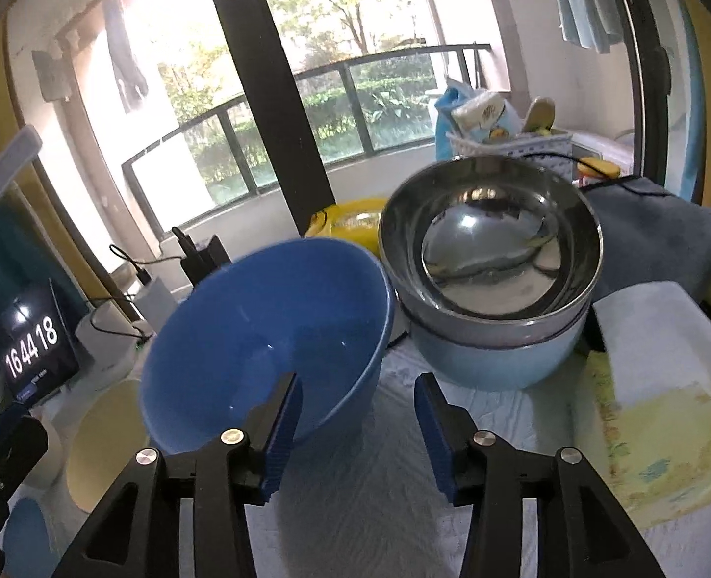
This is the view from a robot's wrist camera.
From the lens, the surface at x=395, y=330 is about 9.3in away.
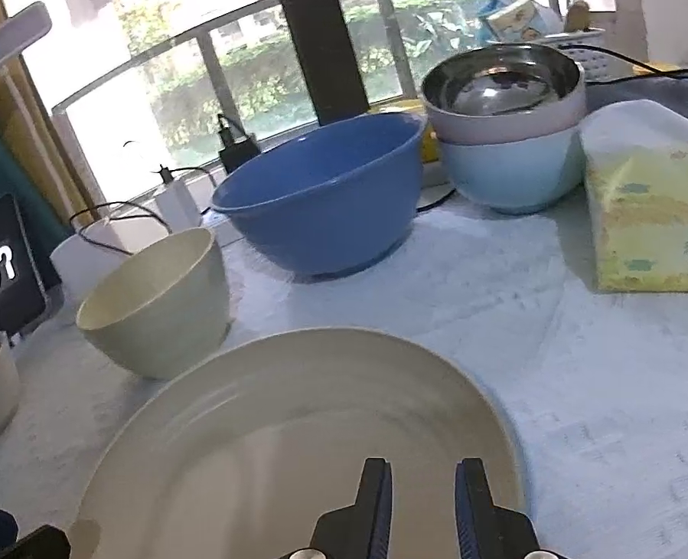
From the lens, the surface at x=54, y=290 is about 21.5in away.
